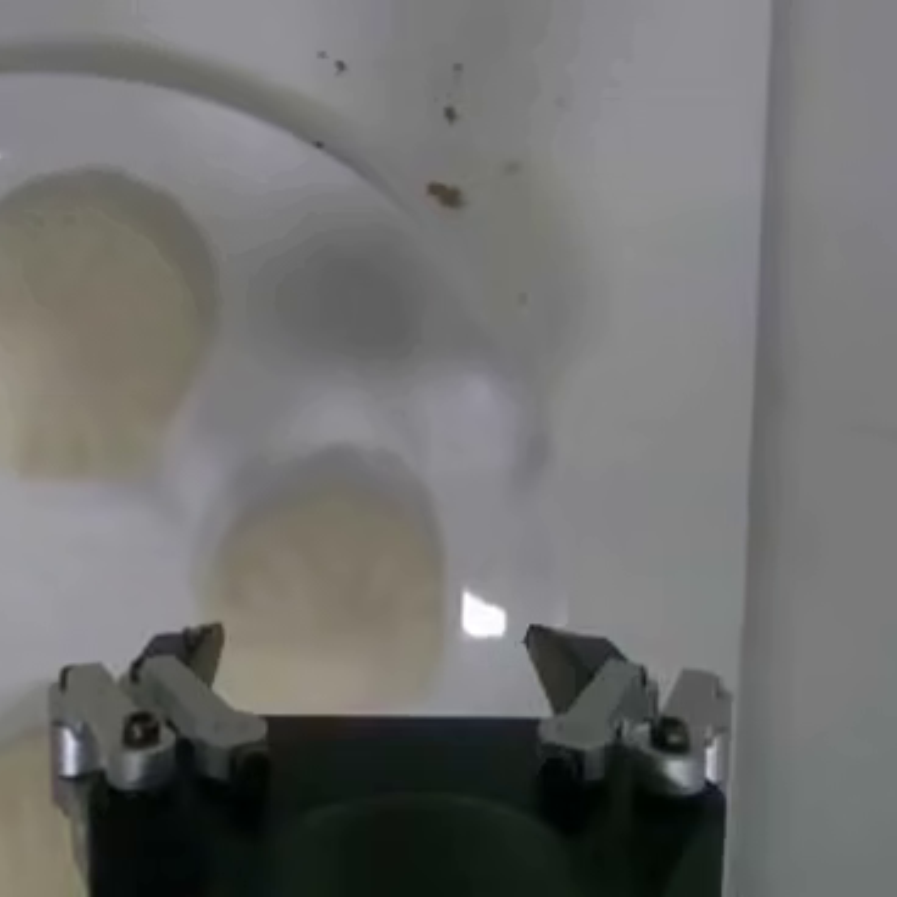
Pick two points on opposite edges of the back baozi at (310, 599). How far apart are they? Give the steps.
True size ≈ 8.4 cm
Endpoints: (205, 599), (442, 599)
Apparent size = 442 - 205 = 237 px
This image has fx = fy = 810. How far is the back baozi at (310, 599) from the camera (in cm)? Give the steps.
Distance = focal length · true size / apparent size = 810 · 8.4 / 237 = 28.7 cm
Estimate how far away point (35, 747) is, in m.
0.241
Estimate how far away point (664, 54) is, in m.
0.315
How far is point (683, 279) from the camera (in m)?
0.322
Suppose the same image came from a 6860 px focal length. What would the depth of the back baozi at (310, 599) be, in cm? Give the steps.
Distance = focal length · true size / apparent size = 6860 · 8.4 / 237 = 243.1 cm
